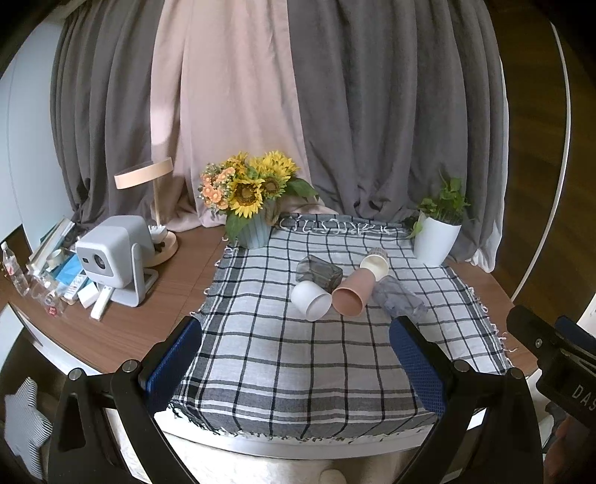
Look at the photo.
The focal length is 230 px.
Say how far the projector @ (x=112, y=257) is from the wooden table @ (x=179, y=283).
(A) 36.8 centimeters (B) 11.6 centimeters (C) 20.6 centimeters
C
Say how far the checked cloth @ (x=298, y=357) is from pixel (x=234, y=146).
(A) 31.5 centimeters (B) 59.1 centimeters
B
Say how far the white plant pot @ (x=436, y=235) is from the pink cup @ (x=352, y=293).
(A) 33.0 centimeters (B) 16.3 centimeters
A
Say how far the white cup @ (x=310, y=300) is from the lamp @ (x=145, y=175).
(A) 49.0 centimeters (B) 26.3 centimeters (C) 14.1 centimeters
A
